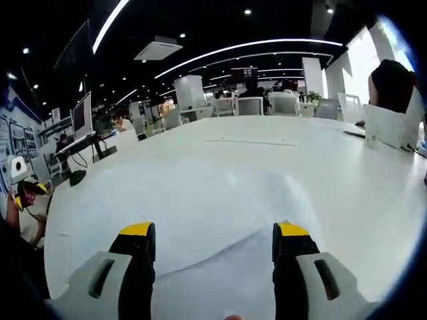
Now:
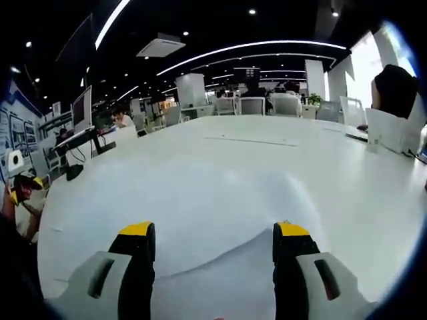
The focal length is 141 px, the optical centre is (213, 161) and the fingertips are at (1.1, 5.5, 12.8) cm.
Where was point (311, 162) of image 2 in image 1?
[309, 160]
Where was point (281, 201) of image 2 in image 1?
[279, 199]
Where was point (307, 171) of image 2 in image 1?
[305, 169]
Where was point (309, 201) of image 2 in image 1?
[307, 199]
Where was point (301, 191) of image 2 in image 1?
[299, 189]
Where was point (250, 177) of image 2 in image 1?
[251, 176]
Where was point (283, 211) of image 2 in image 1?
[281, 208]
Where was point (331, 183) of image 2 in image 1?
[328, 180]
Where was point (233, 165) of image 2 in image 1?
[232, 166]
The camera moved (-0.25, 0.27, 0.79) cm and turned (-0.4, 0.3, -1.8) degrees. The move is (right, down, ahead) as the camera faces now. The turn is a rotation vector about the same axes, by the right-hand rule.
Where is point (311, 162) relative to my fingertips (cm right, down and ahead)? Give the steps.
In image 1: (309, 160)
Lens distortion: too large to triangulate
Depth ~ 23.3 cm
Right of the camera ~ 19.8 cm
Down from the camera ~ 0.2 cm
Offset = (right, down, depth) - fingertips = (19.8, 0.2, 23.3) - (1.1, 5.5, 12.8) = (18.7, -5.3, 10.5) cm
Between the fingers? no
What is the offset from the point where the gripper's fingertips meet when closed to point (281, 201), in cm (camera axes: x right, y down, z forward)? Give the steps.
In image 1: (279, 199)
Lens distortion: too large to triangulate
Depth ~ 15.6 cm
Right of the camera ~ 8.4 cm
Down from the camera ~ 5.0 cm
Offset = (right, down, depth) - fingertips = (8.4, 5.0, 15.6) - (1.1, 5.5, 12.8) = (7.3, -0.5, 2.8) cm
Between the fingers? no
